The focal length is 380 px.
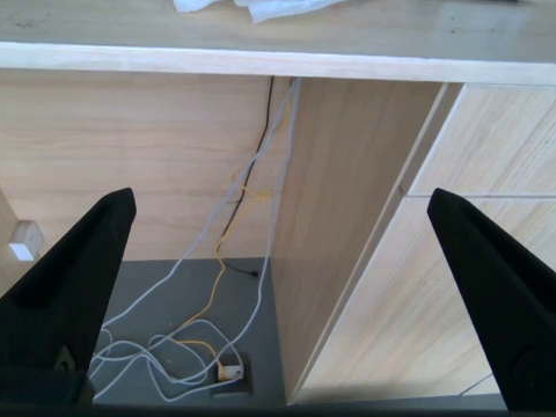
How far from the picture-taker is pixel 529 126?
37.1 cm

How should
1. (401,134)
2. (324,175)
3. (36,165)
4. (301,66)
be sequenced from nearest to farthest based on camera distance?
(301,66) → (401,134) → (324,175) → (36,165)

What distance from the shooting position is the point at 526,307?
8.7cm

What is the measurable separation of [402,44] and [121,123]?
0.77m

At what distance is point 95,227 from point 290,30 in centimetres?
26.7

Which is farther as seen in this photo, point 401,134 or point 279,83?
point 279,83

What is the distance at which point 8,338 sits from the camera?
7.1 cm

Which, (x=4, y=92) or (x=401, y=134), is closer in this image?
(x=401, y=134)

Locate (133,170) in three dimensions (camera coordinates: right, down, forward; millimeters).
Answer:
(-384, -99, 1020)

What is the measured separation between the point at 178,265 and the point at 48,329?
126.2 cm

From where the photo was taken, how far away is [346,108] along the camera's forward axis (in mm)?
600

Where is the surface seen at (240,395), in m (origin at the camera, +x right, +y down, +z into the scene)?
(-0.102, 0.526, 1.062)

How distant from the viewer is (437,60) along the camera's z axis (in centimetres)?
30.7

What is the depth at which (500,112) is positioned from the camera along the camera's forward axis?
35.4 centimetres

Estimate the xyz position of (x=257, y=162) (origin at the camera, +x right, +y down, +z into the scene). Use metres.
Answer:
(-0.051, -0.120, 1.035)

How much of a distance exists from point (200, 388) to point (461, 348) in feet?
2.24

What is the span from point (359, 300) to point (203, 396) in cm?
68.4

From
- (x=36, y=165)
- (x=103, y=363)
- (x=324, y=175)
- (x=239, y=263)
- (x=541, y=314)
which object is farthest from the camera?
(x=239, y=263)

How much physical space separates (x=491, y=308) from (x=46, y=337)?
0.10 metres

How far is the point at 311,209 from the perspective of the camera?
0.80 metres

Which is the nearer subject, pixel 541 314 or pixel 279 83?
pixel 541 314

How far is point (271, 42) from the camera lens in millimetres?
297

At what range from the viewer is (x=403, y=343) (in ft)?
2.42
